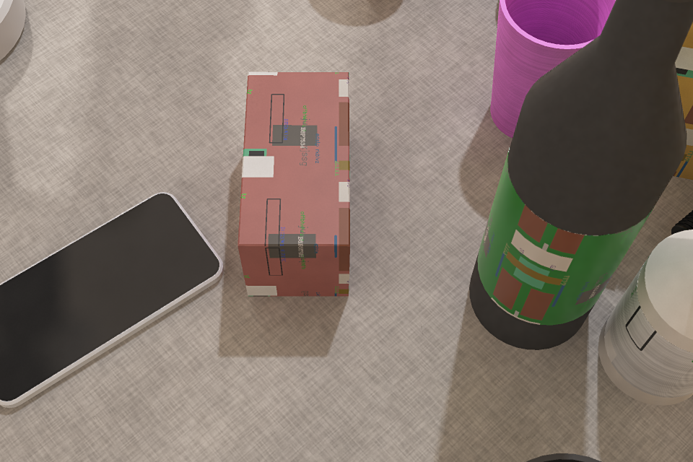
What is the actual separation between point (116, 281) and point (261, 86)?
15.2 centimetres

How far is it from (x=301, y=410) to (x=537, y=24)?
0.972ft

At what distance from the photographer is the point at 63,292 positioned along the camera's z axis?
576mm

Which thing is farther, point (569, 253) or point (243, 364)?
point (243, 364)

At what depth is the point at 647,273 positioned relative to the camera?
1.593 feet

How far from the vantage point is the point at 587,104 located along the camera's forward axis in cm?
38.6

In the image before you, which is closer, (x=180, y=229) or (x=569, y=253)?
(x=569, y=253)

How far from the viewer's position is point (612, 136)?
0.388m

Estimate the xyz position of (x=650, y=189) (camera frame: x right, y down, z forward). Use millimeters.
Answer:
(134, -18, 408)

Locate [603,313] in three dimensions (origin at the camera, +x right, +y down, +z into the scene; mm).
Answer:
(162, 52, 582)

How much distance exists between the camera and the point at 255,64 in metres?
0.673

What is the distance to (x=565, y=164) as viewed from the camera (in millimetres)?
404

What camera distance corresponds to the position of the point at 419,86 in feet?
2.182

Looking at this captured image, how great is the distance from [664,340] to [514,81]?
0.193 metres

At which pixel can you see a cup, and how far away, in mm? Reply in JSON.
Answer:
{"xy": [533, 53], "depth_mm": 551}

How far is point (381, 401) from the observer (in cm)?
55.3

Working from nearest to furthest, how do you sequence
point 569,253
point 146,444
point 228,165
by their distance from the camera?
point 569,253 → point 146,444 → point 228,165

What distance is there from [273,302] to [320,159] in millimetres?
99
